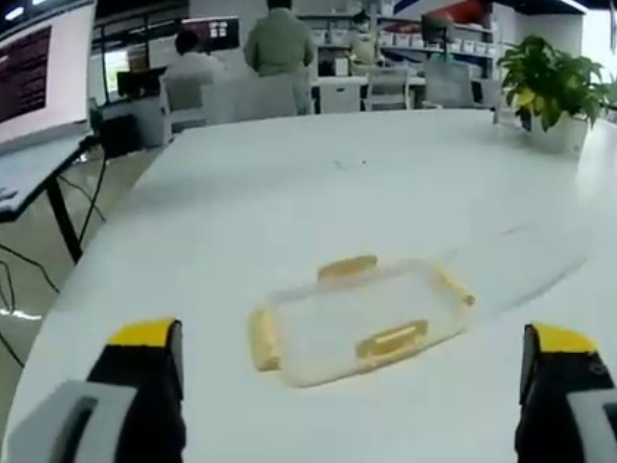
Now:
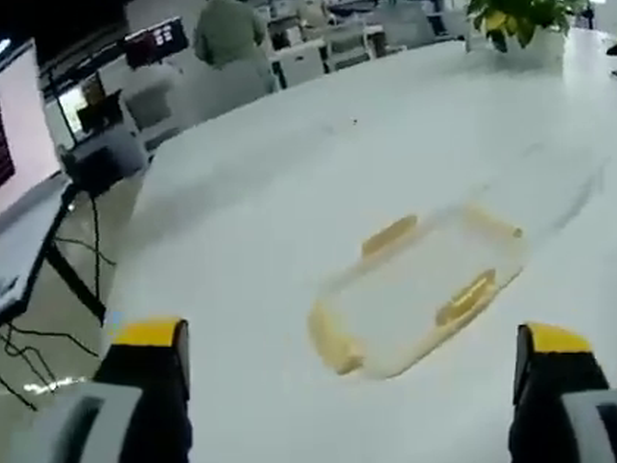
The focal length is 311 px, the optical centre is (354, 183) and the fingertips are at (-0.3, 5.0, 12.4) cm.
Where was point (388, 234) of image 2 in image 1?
[345, 266]
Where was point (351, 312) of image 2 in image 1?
[288, 322]
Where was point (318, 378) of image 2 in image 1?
[238, 367]
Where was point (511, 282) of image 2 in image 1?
[446, 341]
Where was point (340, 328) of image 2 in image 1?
[272, 332]
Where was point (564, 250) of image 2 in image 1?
[510, 327]
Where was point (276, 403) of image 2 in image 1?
[196, 377]
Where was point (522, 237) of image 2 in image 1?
[473, 304]
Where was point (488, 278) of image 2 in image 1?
[418, 328]
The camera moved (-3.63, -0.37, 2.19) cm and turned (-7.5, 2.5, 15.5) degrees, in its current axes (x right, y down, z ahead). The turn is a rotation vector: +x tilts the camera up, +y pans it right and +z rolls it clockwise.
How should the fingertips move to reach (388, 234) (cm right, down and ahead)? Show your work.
Same point in image 1: (345, 266)
Lens distortion: small
With the camera's turn undone = (345, 266) rotated by (7.5, -2.5, -15.5) degrees = (349, 225)
Shift in x = 349 - 388 = -39 px
Pixels from centre = 349 - 354 = -5 px
Depth = (focal length * move right - pixels from centre * move ahead) / shift = (311 * (-3.63) - (-5) * 2.19) / (-39) = (-1128.93 - (-10.95)) / (-39) = -1117.98 / (-39) = 28.7 cm
Right of the camera = (x - centre x) * depth / focal length = (388 - 354) * 28.7 / 311 = 3.1 cm
Down from the camera = (y - centre y) * depth / focal length = (234 - 183) * 28.7 / 311 = 4.7 cm
From the fingertips = (right, down, depth) - fingertips = (3.1, 4.7, 28.7) - (-0.3, 5.0, 12.4) = (3.4, -0.3, 16.3) cm
Between the fingers? no
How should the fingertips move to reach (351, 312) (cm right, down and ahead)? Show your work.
Same point in image 1: (288, 322)
Lens distortion: significant, but it mostly cancels in the depth
With the camera's turn undone = (288, 322) rotated by (7.5, -2.5, -15.5) degrees = (310, 290)
Shift in x = 310 - 351 = -41 px
Pixels from centre = 310 - 354 = -44 px
Depth = (focal length * move right - pixels from centre * move ahead) / shift = (311 * (-3.63) - (-44) * 2.19) / (-41) = (-1128.93 - (-96.36)) / (-41) = -1032.57 / (-41) = 25.2 cm
Right of the camera ≈ -0.2 cm
Down from the camera ≈ 11.1 cm
From the fingertips = (right, down, depth) - fingertips = (-0.2, 11.1, 25.2) - (-0.3, 5.0, 12.4) = (0.1, 6.1, 12.8) cm
Between the fingers? no
